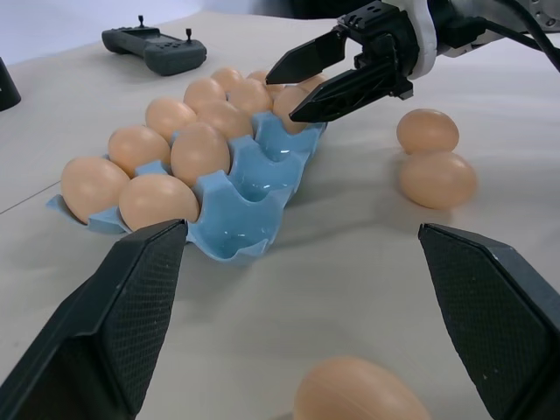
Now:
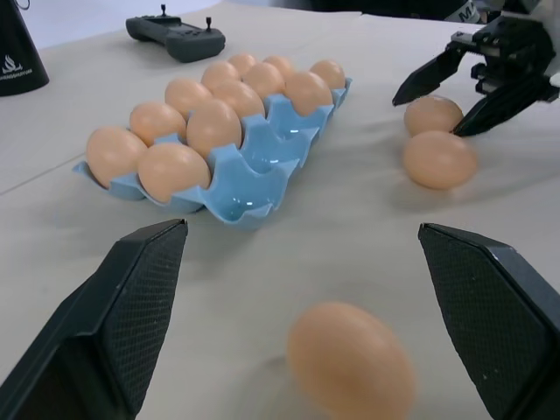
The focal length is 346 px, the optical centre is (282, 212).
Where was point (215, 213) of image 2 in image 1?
[206, 250]
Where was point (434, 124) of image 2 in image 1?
[429, 139]
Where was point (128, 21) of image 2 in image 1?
[104, 33]
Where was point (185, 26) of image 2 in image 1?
[164, 38]
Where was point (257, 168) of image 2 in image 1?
[248, 195]
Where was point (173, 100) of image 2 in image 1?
[155, 122]
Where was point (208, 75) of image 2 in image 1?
[191, 93]
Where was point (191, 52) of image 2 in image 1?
[171, 65]
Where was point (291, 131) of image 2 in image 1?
[282, 152]
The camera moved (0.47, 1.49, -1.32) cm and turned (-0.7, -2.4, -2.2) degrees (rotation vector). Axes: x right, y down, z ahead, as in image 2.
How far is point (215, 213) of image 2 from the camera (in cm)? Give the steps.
In image 1: (206, 250)
Lens distortion: small
With the camera's turn undone = (206, 250) rotated by (0.7, 2.4, 2.2) degrees = (220, 243)
Disparity in y = 243 − 213 = 30 px
Pixels from centre = 243 − 212 = 31 px
Depth = (focal length × move down − pixels from centre × move ahead) / disparity = (346 × 1.49 − 31 × (-1.32)) / 30 = (515.54 − (-40.92)) / 30 = 556.46 / 30 = 18.5 cm
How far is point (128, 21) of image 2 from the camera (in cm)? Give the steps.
In image 1: (104, 33)
Lens distortion: small
With the camera's turn undone = (104, 33) rotated by (0.7, 2.4, 2.2) degrees = (128, 25)
Disparity in y = 25 − 21 = 4 px, too small to triangulate
Depth by eye ≈ 52.4 cm
